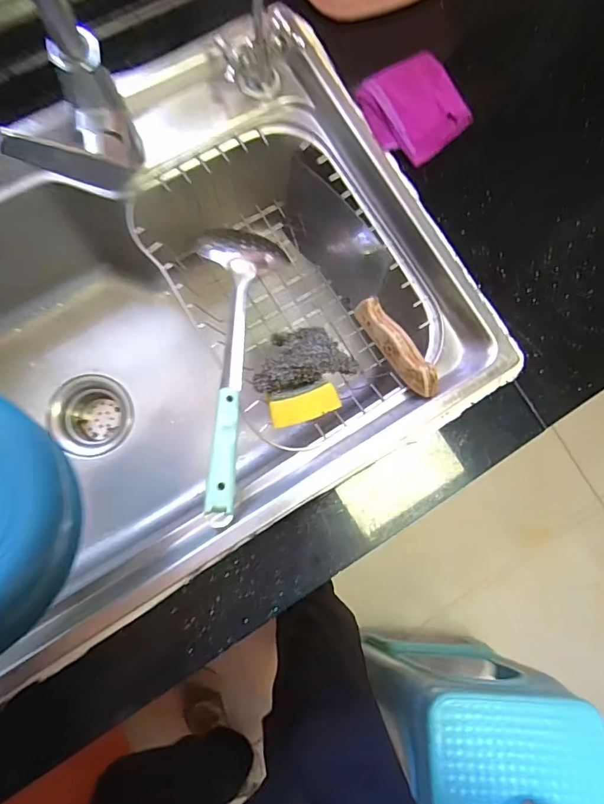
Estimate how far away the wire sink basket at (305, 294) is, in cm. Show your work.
Edges: (206, 150), (364, 414)
Real size ≈ 34.7 cm
Size in the image = sqrt((364 - 206)^2 + (414 - 150)^2) = 308 px
Focal length ≈ 470 px
Depth = focal length * real size / size in the image = 470 * 34.7 / 308 = 53.0 cm
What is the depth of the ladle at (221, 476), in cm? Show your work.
Edges: (223, 228), (231, 522)
Real size ≈ 29.1 cm
Size in the image = sqrt((231 - 223)^2 + (522 - 228)^2) = 294 px
Depth = focal length * real size / size in the image = 470 * 29.1 / 294 = 46.5 cm
